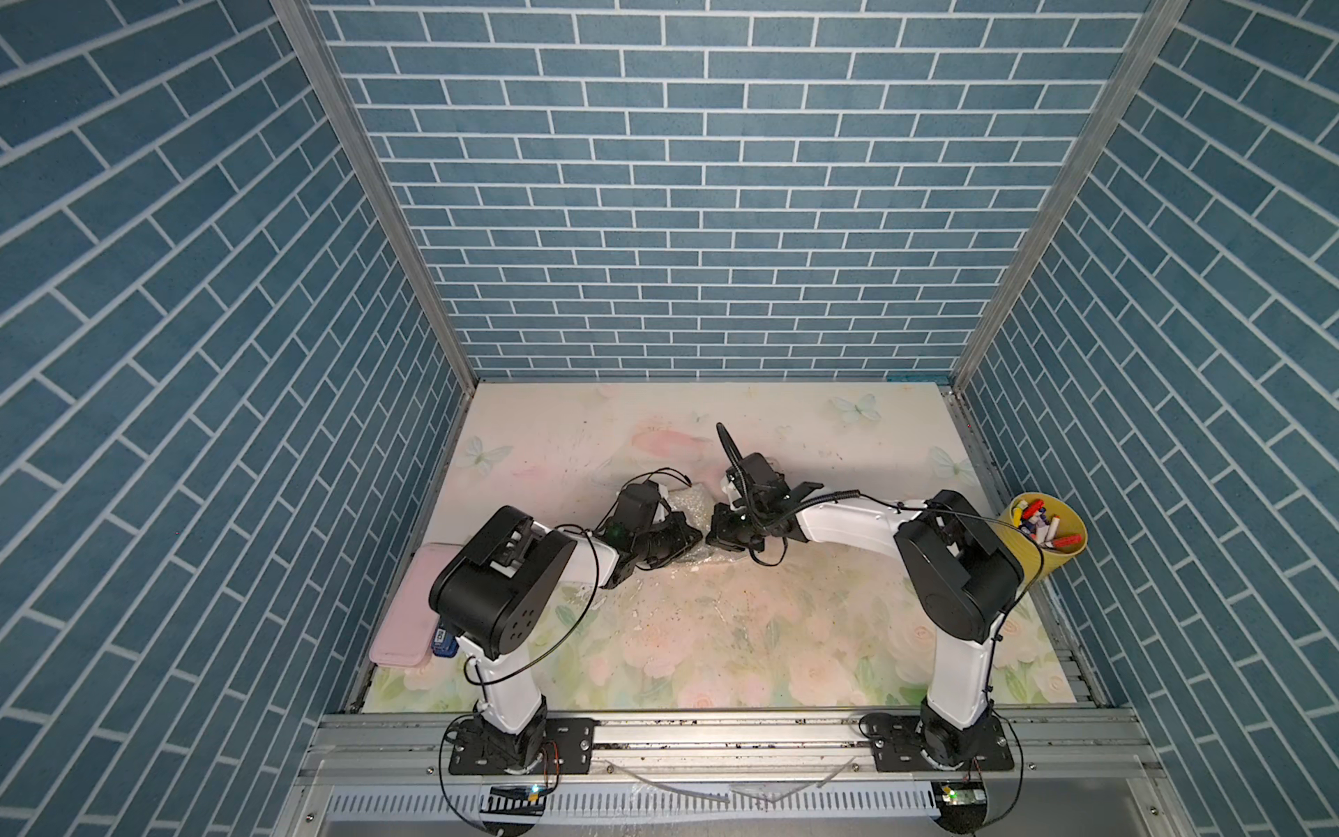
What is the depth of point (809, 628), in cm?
86.8
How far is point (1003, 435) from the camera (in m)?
1.113
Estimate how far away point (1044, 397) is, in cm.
98.0
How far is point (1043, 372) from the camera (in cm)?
97.9
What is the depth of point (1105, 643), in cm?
84.0
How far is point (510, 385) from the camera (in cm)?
125.1
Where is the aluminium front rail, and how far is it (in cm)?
(343, 745), 76.1 cm
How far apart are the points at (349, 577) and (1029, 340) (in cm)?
131.0
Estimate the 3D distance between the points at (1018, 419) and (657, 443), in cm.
75.2
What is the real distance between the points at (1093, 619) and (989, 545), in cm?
53.7
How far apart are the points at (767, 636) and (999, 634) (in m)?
0.393
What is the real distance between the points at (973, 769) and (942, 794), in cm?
6.5
